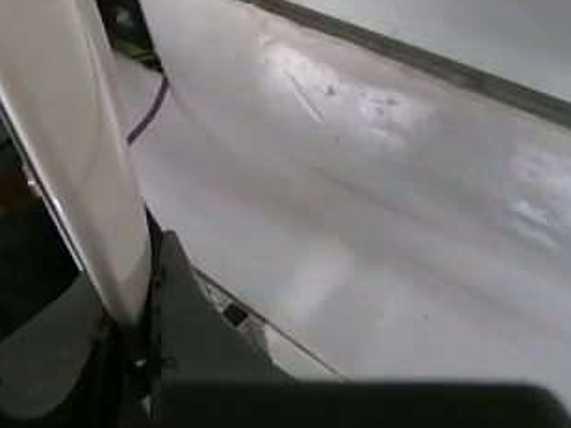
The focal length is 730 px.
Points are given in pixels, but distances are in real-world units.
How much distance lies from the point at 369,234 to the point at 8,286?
0.377 m

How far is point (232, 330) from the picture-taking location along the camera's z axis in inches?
3.64

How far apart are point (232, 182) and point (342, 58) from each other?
0.864ft

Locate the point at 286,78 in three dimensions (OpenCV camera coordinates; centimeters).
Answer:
(0.0, -9.7, 51.8)

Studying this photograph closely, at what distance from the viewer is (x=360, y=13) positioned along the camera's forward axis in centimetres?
43.1

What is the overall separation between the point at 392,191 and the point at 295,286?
268 millimetres

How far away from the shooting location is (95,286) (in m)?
0.102

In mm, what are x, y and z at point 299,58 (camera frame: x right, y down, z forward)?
(9, -105, 492)

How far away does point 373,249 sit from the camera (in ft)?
1.995

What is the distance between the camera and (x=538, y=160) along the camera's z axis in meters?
0.414

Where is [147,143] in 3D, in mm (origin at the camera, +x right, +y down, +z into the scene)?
(-152, -77, 781)

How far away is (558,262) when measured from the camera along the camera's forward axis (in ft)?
1.523

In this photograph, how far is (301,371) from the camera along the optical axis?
3.084 ft

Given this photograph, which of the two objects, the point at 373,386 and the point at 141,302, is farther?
the point at 141,302

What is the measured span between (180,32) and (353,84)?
0.173 metres

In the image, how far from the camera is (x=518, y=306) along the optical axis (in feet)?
1.725

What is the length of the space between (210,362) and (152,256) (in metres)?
0.044

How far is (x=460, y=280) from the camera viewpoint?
1.809 feet

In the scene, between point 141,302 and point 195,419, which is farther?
point 141,302

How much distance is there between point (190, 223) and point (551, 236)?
0.495 metres
